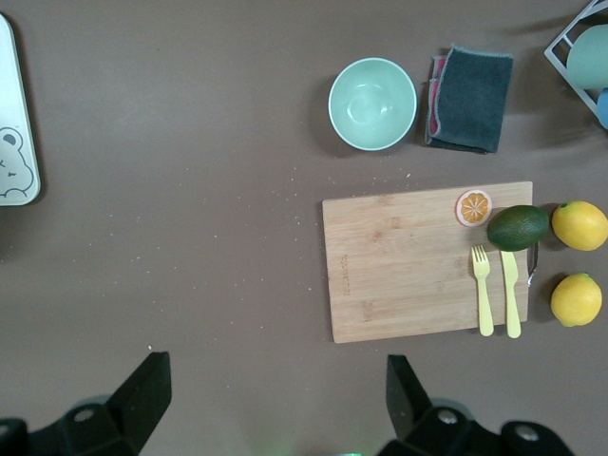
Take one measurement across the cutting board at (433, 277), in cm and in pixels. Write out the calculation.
Physical size ~ 23.7 cm
Opposite edges: (426, 191), (438, 331)
Size in the image = sqrt((438 - 426)**2 + (331 - 191)**2) = 141 px
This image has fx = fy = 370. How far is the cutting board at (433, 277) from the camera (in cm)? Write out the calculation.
Distance from the camera = focal length * physical size / size in the image = 370 * 23.7 / 141 = 62.2 cm
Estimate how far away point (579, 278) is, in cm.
58.4
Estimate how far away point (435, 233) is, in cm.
57.8
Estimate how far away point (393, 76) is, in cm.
50.1
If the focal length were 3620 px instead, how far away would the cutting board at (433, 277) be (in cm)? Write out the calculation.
Distance from the camera = focal length * physical size / size in the image = 3620 * 23.7 / 141 = 608.5 cm
